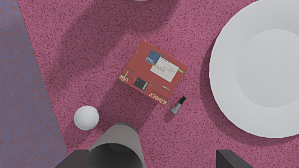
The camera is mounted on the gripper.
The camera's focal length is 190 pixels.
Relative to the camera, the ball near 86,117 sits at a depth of twelve inches.
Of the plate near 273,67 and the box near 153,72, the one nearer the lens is the box.
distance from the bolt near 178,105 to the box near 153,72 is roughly four inches
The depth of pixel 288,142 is fourteen inches.
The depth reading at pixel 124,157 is thirteen inches.
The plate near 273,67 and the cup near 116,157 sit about twelve inches from each other.
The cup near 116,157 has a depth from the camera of thirteen inches.
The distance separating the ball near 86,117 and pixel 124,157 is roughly four inches.
